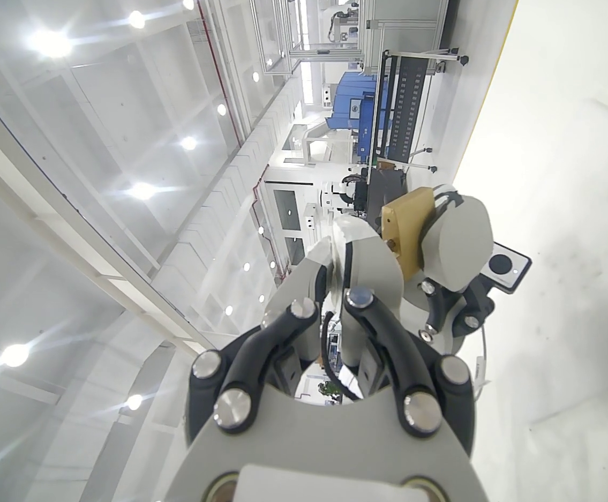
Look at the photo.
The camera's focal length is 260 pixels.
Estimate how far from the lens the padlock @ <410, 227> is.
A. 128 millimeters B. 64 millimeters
A.
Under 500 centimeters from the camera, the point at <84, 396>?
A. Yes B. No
A.
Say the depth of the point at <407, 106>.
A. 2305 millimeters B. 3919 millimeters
A.
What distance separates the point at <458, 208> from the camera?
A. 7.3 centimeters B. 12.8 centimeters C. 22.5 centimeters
B.
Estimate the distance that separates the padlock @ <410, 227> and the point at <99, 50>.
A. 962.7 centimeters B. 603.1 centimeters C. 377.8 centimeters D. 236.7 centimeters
C.
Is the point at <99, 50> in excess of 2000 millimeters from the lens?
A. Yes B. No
A.
